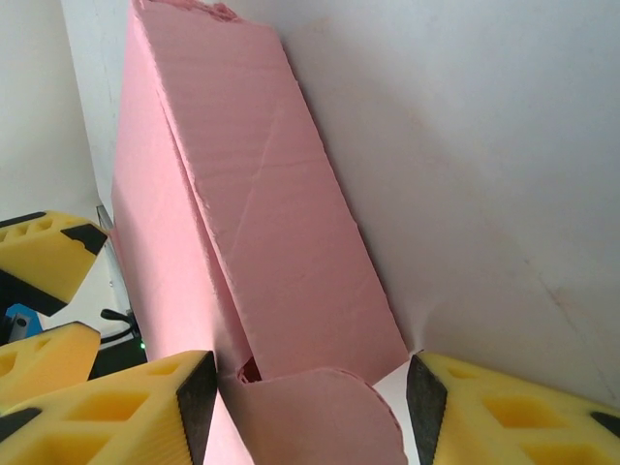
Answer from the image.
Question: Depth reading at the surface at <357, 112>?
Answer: 3.7 inches.

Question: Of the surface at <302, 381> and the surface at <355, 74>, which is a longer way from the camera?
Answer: The surface at <355, 74>.

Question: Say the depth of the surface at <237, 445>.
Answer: 3.5 inches.

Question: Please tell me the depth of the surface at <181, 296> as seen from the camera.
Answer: 4.3 inches.

